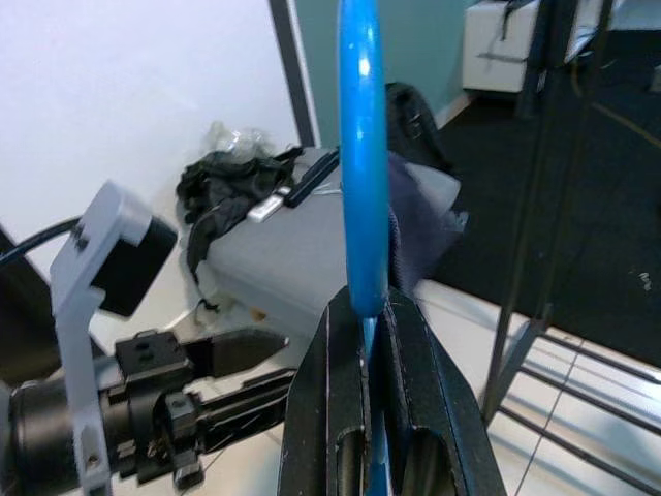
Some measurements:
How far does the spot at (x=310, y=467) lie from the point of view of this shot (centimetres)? 6.1
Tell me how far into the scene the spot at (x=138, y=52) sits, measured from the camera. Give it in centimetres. 89.1
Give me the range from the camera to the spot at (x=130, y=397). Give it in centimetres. 17.5
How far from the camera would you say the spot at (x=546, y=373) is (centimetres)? 95.7
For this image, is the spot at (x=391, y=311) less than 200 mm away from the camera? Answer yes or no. yes
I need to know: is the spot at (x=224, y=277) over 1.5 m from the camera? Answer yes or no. no
